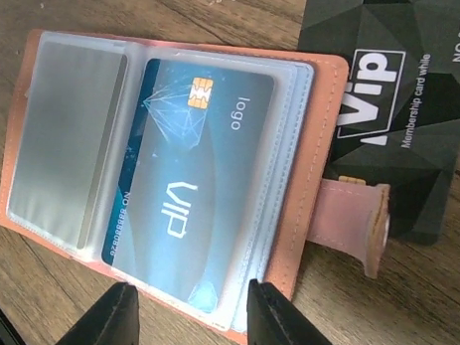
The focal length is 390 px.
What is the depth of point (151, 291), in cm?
14.9
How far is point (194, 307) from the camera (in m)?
0.140
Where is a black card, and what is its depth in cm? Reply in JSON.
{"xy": [407, 23], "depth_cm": 12.0}
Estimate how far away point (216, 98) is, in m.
0.140
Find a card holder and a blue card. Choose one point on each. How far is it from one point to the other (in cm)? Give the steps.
Card holder: at (19, 210), depth ≈ 18.8 cm
Blue card: at (186, 177), depth ≈ 14.4 cm
Gap in the image plane ≈ 8.3 cm
Depth gap = 18.8 - 14.4 = 4.4 cm
Distance = √(gap in the image plane² + depth gap²) = √(8.3² + 4.4²) = 9.4 cm
